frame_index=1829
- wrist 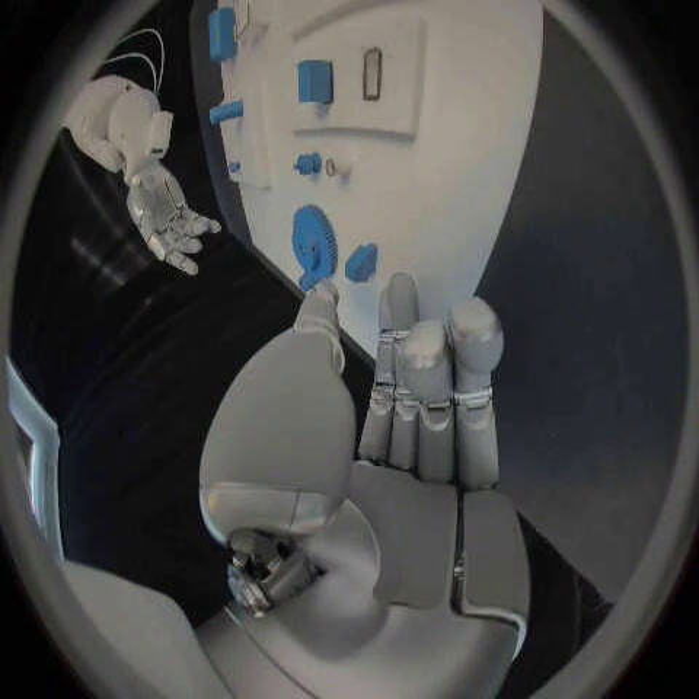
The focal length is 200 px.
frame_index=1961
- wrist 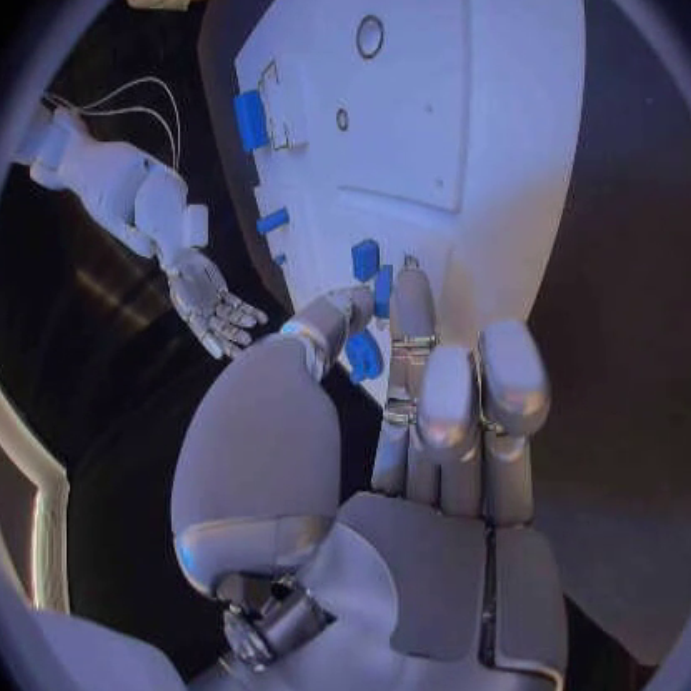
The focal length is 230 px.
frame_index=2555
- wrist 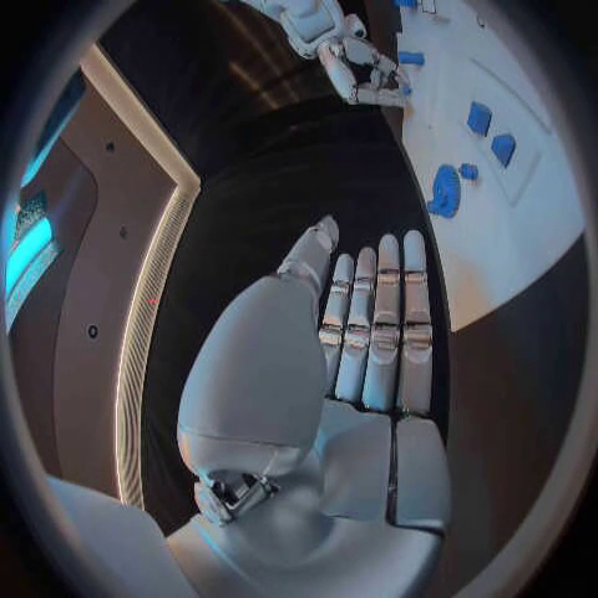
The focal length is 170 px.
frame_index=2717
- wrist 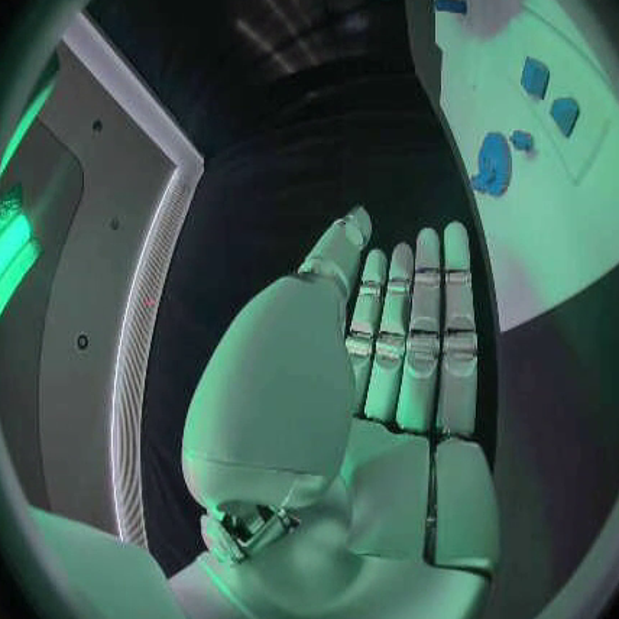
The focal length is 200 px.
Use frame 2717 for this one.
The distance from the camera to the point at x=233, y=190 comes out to 39.4 in.
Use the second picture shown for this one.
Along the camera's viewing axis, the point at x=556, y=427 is 4.0 in out.
